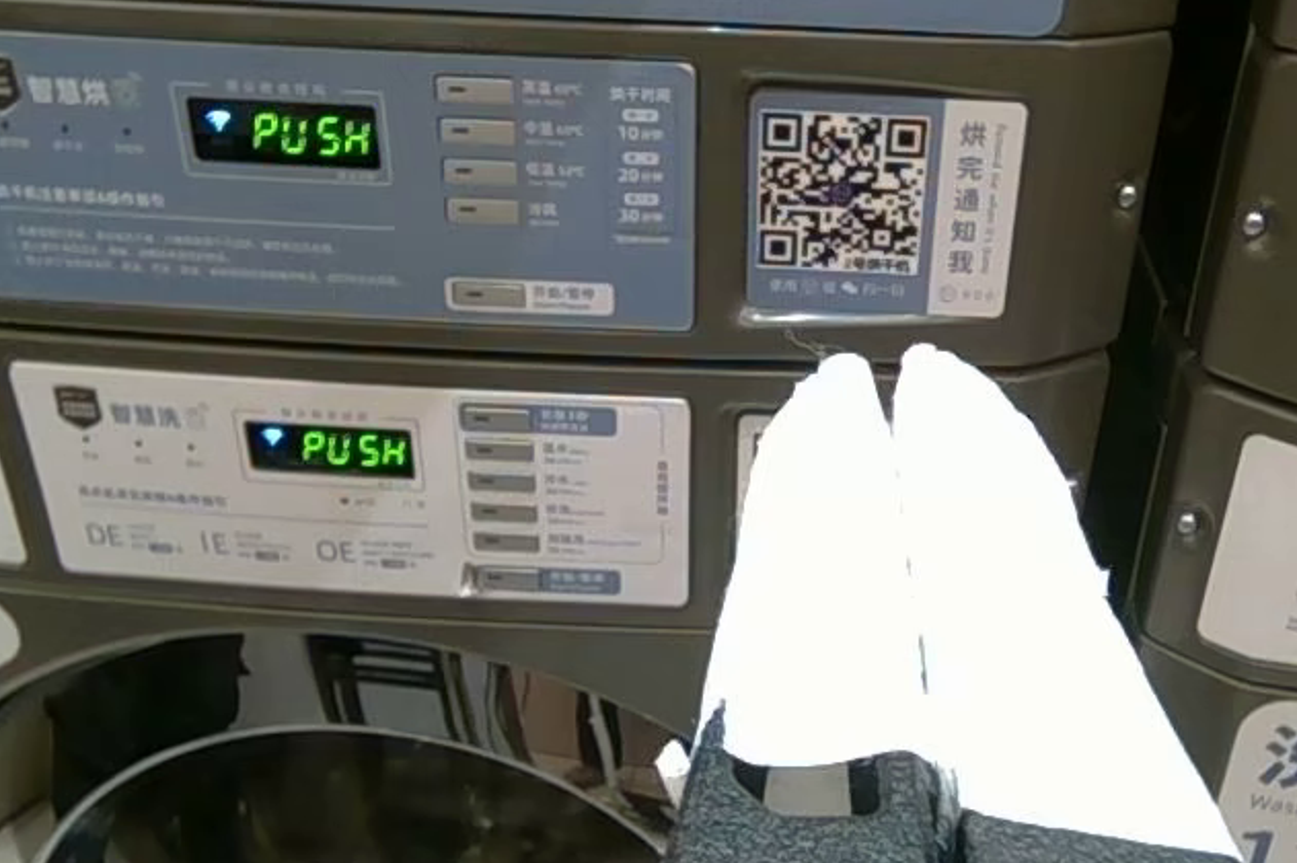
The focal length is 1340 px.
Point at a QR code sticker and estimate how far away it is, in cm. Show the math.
Position in the image: (841, 163)
Edge pixels: (757, 187), (923, 196)
Span in pixels = √((923 - 757)² + (196 - 187)²) = 166 px
Physical span ≈ 6.2 cm
Distance from the camera = focal length · physical span / span in pixels = 1340 · 6.2 / 166 = 50.0 cm
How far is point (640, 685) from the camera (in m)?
0.614
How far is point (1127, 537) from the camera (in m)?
0.613
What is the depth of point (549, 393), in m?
0.536
